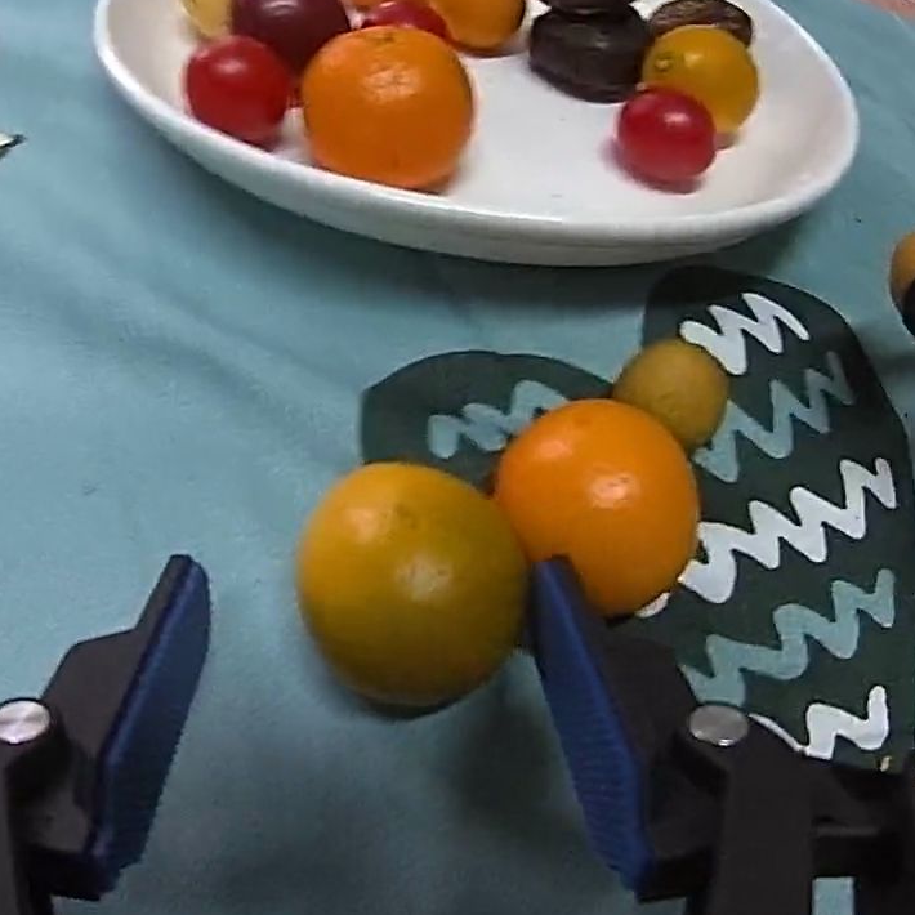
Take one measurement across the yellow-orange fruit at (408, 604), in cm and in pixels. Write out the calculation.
Actual size: about 3.9 cm
Edges: (401, 709), (419, 464)
Apparent size = sqrt((419 - 401)^2 + (709 - 464)^2) = 246 px
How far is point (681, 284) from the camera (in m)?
0.201
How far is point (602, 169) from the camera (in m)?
0.222
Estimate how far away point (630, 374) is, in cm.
16.2
